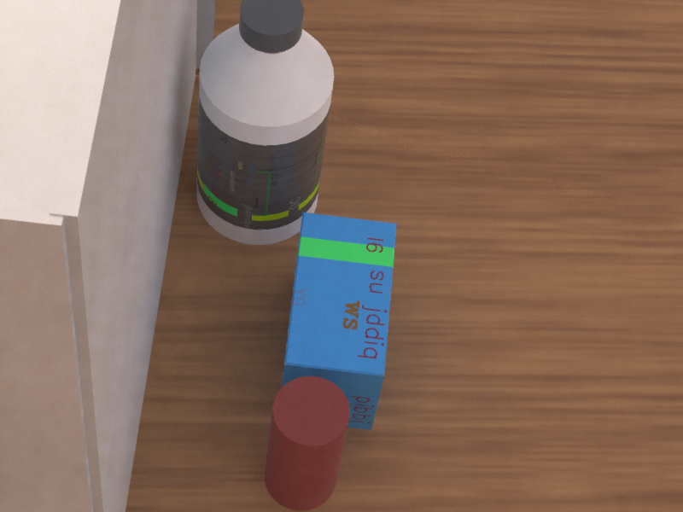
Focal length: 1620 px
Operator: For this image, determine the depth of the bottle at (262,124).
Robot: 781mm
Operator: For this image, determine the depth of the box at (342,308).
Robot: 786mm
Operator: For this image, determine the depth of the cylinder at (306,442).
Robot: 731mm
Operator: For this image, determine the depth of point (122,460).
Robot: 737mm
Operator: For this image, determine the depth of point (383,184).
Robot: 900mm
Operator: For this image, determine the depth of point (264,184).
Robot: 824mm
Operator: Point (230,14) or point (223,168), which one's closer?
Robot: point (223,168)
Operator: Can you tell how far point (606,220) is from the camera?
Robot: 901mm
